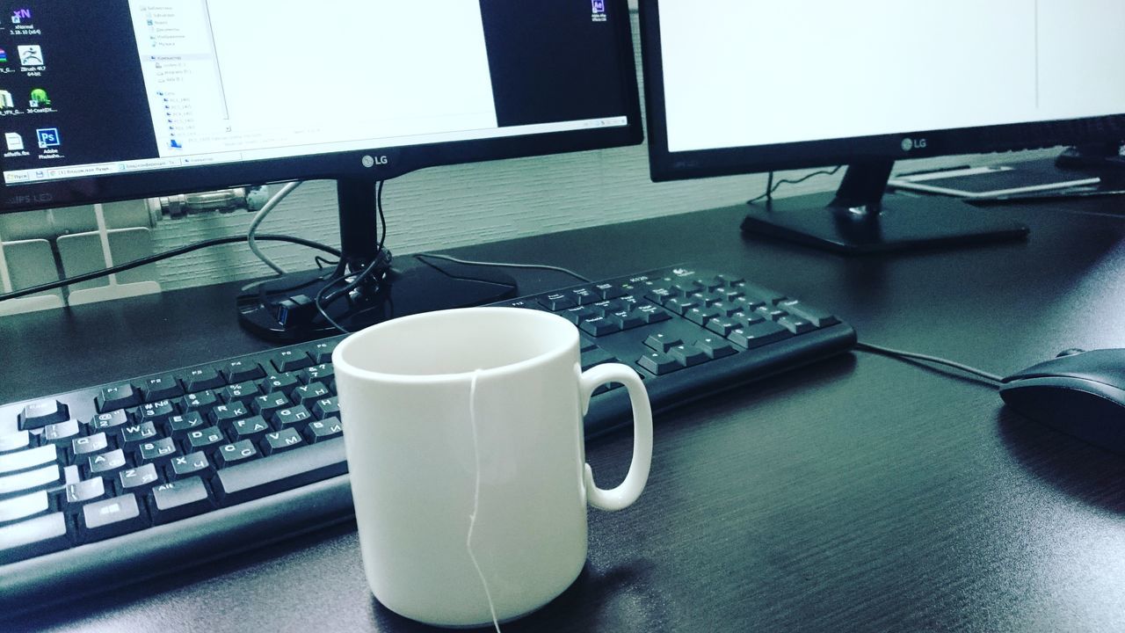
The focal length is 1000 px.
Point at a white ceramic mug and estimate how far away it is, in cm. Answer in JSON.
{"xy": [476, 459], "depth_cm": 33.4}
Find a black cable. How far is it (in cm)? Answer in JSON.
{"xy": [506, 264], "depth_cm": 79.7}
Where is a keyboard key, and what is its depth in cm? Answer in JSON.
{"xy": [280, 472], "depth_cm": 40.6}
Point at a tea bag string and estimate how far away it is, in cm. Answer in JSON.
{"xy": [476, 493], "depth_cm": 33.6}
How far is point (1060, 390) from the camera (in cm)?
44.3
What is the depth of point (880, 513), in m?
0.40
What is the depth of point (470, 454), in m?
0.33
